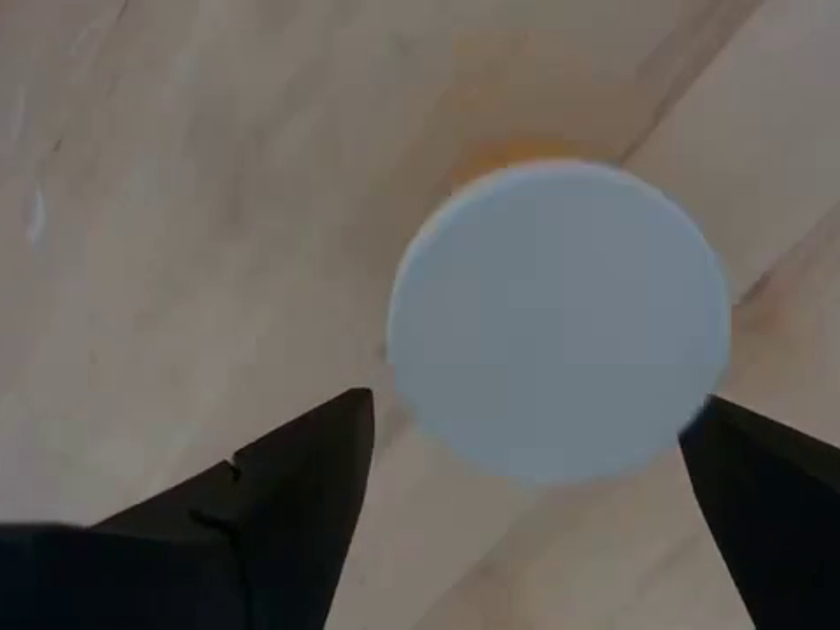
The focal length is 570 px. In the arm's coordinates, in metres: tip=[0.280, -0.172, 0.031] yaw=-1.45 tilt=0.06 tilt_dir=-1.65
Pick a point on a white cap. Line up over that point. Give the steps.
White cap: pixel (559, 324)
Going straight down, the gripper lands at: (536, 419)
Offset right in the picture ≈ -0.001 m
Offset up in the picture ≈ 0.028 m
Picture right, in the arm's axes = (cos(yaw), sin(yaw)) = (cos(-1.45), sin(-1.45)) = (0.121, -0.993)
Picture up, in the arm's axes = (-sin(yaw), cos(yaw)) = (0.993, 0.121)
Move = offset right × picture right + offset up × picture up = -0.001 × (0.121, -0.993) + 0.028 × (0.993, 0.121) = (0.028, 0.004) m
Target = tip + move = (0.280, -0.172) + (0.028, 0.004) = (0.308, -0.168) m
Distance to move = √(0.028² + 0.004²) = 0.028 m
Lined up before the move (within 0.02 m)? 0.028 ≥ 0.02, so no
